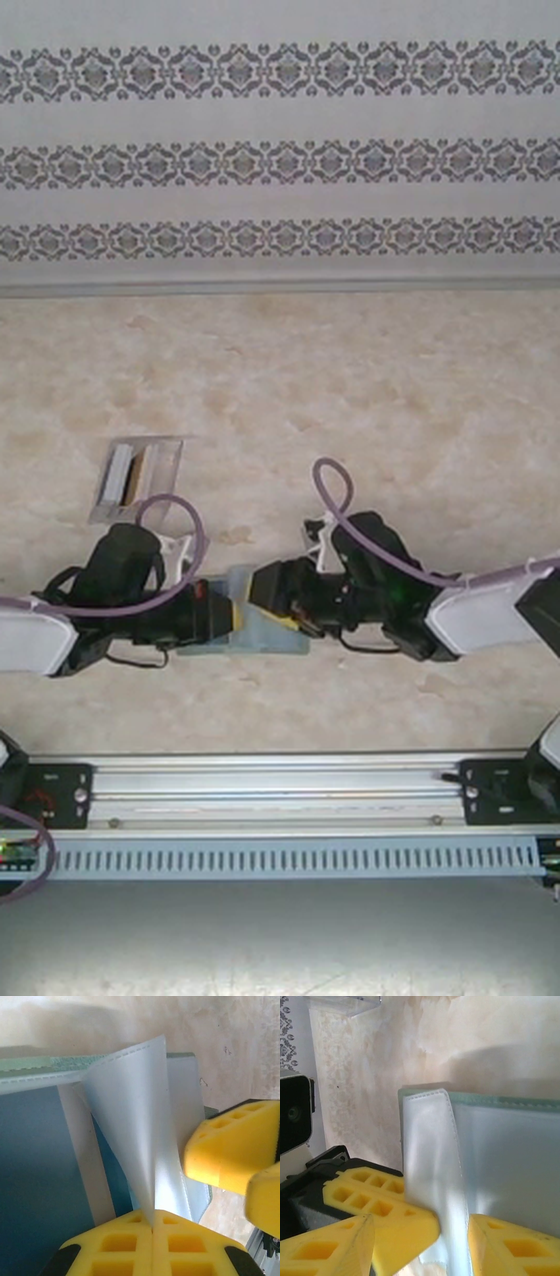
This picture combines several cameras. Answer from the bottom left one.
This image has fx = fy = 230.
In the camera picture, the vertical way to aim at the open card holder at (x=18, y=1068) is up.
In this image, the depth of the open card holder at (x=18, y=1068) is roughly 68 mm.
